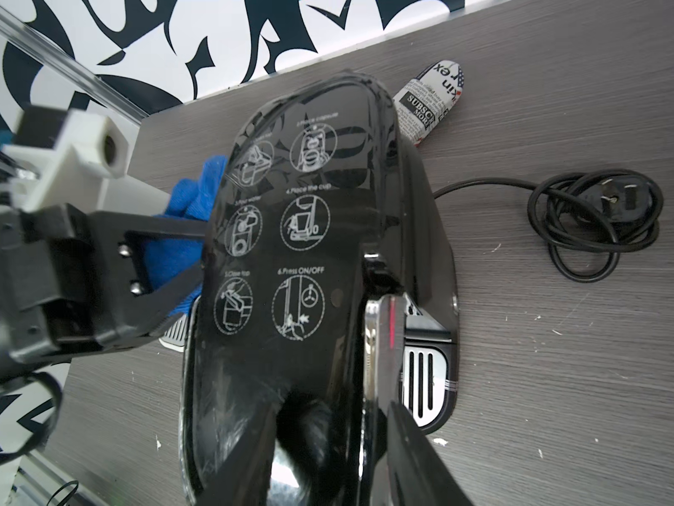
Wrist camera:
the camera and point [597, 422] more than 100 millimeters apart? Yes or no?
Yes.
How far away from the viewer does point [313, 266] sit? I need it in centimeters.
About 10.4 centimeters.
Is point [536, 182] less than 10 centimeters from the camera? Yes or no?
No.
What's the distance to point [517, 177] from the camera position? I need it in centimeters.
Close to 29.9 centimeters.
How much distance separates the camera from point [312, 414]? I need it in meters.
Its depth is about 0.087 meters.
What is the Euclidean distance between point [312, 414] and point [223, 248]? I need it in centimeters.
It comes to 7.7 centimeters.
